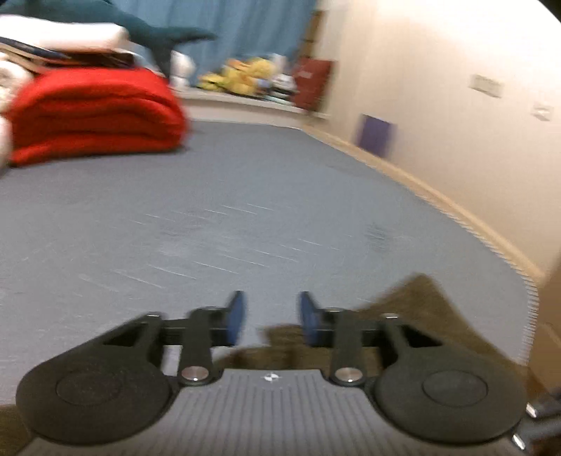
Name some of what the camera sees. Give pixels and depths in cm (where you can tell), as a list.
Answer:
- wall [456,88]: 101.9 cm
- dark plush toy [165,35]: 60.5 cm
- folded red blanket [95,116]: 50.5 cm
- pants [414,309]

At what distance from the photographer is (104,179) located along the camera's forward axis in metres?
0.49

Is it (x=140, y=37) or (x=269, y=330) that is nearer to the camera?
(x=269, y=330)

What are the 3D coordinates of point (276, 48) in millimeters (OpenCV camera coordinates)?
(21, -1519, 1749)

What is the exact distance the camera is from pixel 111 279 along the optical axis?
28.1cm

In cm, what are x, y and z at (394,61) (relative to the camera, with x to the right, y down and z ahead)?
(77.7, -112.6, 129.2)

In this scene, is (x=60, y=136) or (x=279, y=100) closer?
(x=60, y=136)

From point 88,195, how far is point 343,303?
1.625 ft

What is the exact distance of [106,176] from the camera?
1.658 ft

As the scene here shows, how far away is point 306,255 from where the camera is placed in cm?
42.7

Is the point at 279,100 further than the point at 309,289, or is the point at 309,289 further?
the point at 279,100

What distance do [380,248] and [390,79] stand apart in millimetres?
1437

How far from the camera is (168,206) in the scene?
45.9 centimetres

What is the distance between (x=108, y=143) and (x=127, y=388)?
72.4cm

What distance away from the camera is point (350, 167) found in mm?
1035

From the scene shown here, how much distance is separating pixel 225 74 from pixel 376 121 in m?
0.93

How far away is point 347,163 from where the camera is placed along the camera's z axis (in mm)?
1082

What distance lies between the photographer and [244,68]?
4.405 feet
